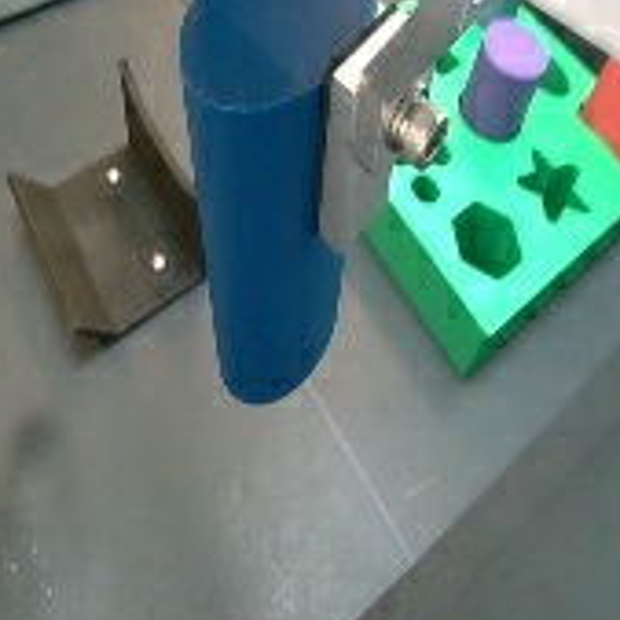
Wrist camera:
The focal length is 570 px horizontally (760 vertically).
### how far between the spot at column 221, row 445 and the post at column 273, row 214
0.281 metres.

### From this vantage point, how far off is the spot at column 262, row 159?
0.113 metres.

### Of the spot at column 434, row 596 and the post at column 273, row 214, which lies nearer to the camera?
The post at column 273, row 214.

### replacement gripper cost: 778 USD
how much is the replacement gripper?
The replacement gripper costs 778 USD.

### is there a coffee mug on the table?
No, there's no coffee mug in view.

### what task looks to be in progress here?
It looks like a shape-sorting or peg insertion task with the green block.

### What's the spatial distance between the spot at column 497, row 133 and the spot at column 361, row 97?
0.391 metres.

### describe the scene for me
A blue half-round piece and a metal bracket with a bolt hang over a grey work surface. On the right is a green block with shaped holes and a purple cylinder standing in it, with a bit of something red at the edge. On the left sits a dark angled bracket with two small bright spots.

